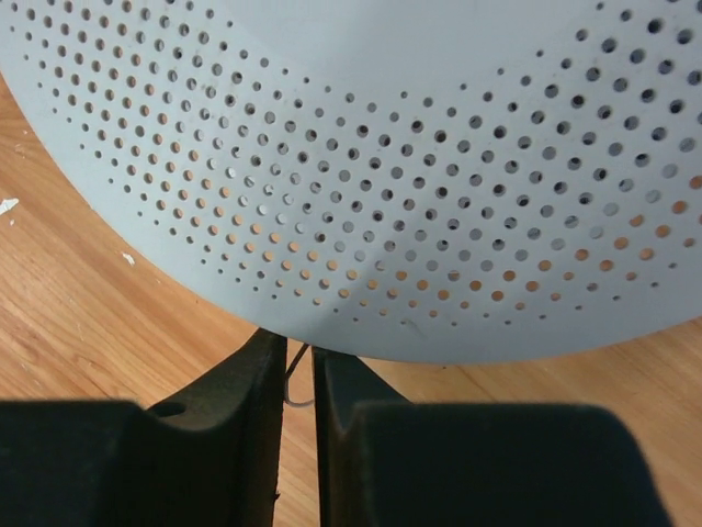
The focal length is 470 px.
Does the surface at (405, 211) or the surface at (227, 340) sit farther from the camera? The surface at (227, 340).
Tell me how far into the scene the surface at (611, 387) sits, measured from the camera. Around 162 mm.
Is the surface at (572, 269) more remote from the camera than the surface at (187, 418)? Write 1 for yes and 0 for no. 1
